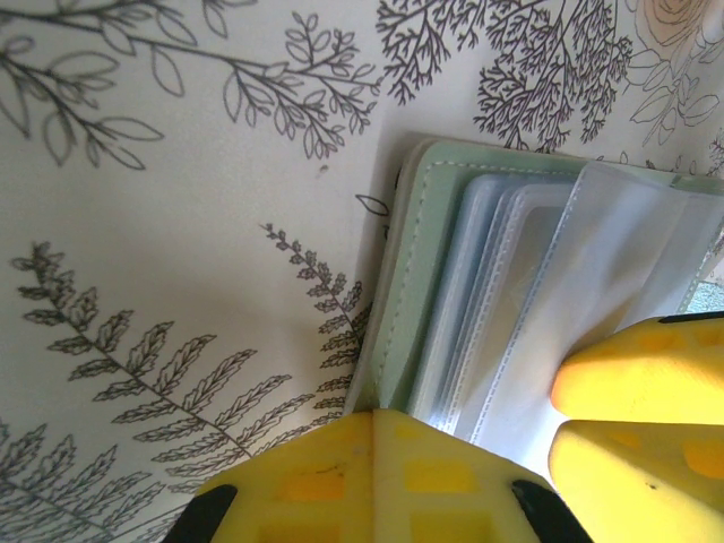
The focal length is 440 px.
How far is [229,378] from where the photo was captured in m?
0.072

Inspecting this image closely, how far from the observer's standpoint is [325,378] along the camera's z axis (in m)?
0.085

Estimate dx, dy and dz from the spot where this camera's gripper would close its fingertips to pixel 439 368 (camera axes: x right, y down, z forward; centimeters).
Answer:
(1.4, -1.4, 0.0)

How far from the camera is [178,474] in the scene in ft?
0.243

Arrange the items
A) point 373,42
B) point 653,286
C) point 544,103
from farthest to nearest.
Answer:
point 653,286 > point 544,103 > point 373,42

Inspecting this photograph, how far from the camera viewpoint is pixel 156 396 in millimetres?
66

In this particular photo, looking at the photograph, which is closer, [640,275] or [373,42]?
[373,42]

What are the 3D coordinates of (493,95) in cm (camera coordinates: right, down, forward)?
(2.4, -3.2, 8.1)

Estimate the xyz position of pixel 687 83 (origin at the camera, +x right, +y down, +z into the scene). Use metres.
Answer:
(0.088, -0.052, 0.119)

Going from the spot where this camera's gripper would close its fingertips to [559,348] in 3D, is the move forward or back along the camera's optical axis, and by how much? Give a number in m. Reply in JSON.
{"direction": "forward", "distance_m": 0.025}

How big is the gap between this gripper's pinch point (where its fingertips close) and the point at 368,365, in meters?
0.018

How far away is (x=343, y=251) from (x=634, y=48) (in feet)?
0.276

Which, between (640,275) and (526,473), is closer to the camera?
(526,473)

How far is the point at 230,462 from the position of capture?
8.0 cm

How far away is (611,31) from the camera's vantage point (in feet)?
0.303

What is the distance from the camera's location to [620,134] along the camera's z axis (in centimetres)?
11.0

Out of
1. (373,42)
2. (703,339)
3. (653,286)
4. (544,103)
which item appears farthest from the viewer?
(653,286)

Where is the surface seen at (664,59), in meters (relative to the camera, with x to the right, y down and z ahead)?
(0.074, -0.053, 0.108)

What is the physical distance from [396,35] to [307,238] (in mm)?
33

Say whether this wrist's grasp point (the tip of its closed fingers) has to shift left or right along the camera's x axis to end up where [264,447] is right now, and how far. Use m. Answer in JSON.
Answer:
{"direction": "left", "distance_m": 0.021}

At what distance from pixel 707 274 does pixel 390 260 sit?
179 millimetres

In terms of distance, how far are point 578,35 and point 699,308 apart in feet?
0.553

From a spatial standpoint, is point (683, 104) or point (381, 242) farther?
point (683, 104)

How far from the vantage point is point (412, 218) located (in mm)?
76

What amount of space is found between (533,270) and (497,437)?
52 mm

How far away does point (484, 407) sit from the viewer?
0.108m
